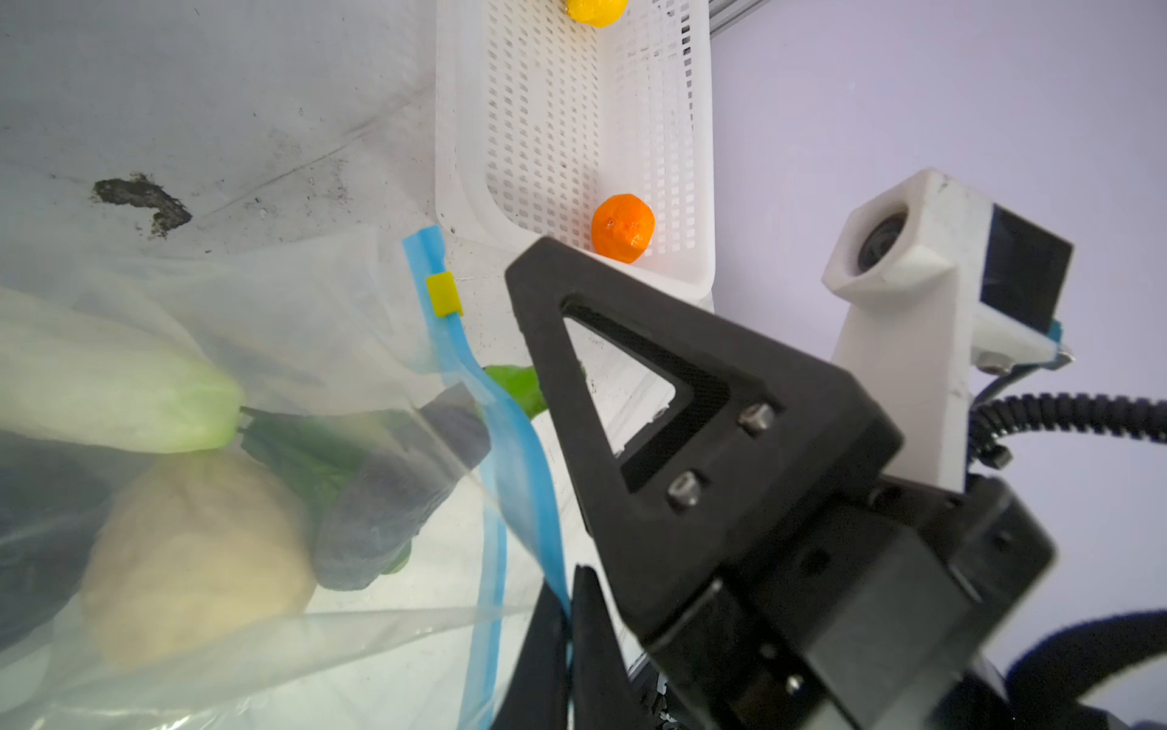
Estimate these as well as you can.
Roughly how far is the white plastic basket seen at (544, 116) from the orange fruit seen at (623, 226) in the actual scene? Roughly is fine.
5 inches
